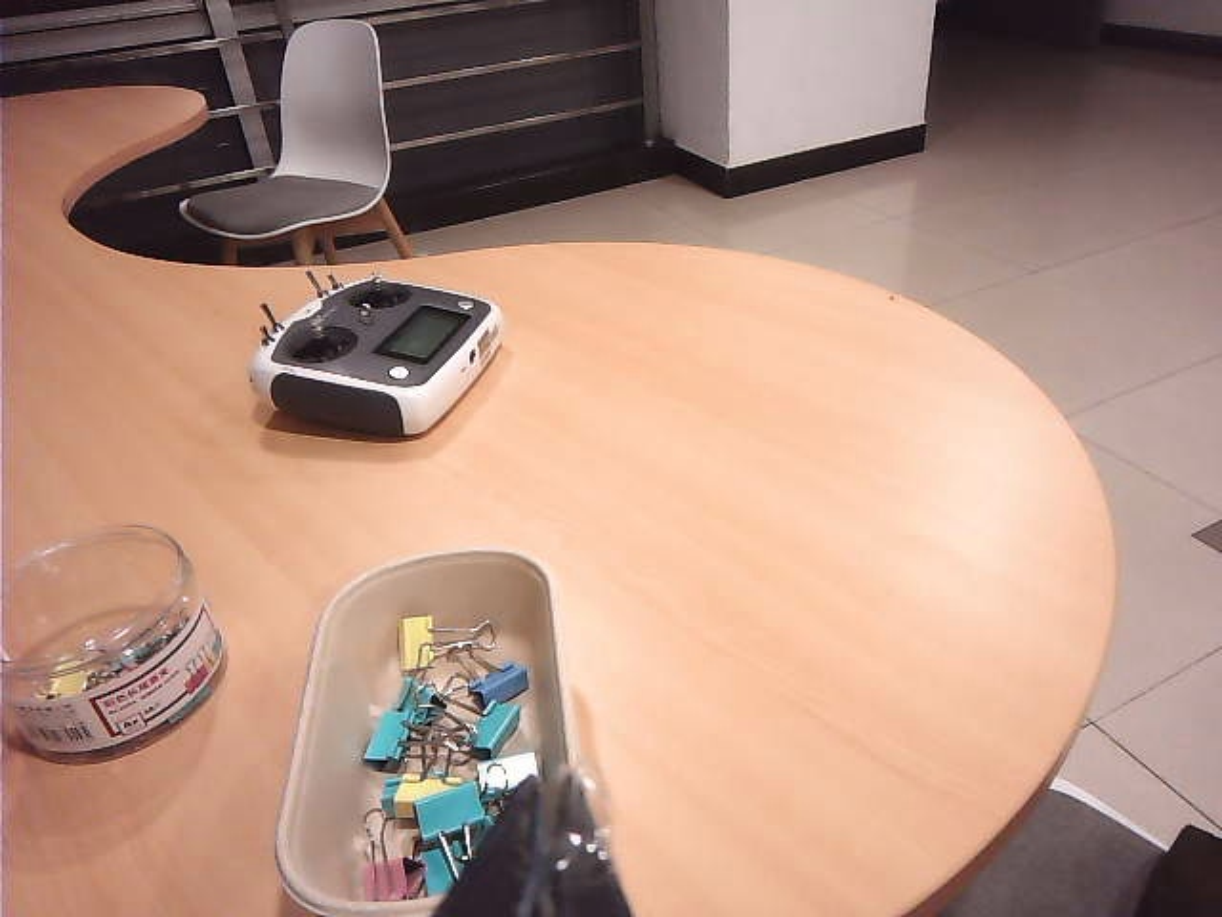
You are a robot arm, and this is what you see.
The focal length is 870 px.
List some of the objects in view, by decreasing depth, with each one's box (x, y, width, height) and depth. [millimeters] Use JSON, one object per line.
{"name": "white chair", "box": [179, 19, 232, 245], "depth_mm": 2229}
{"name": "white remote controller", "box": [250, 271, 254, 166], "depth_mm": 646}
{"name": "colorful binder clip", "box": [399, 615, 34, 57], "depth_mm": 441}
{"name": "colorful binder clip", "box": [470, 663, 59, 46], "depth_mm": 423}
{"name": "clear glass jar", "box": [4, 525, 221, 235], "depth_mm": 419}
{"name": "beige plastic tray", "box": [277, 550, 294, 367], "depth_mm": 419}
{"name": "colorful binder clip", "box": [472, 701, 49, 59], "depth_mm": 406}
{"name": "colorful binder clip", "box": [363, 711, 44, 59], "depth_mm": 397}
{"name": "colorful binder clip", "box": [42, 669, 48, 30], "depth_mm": 397}
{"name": "colorful binder clip", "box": [363, 808, 55, 94], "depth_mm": 349}

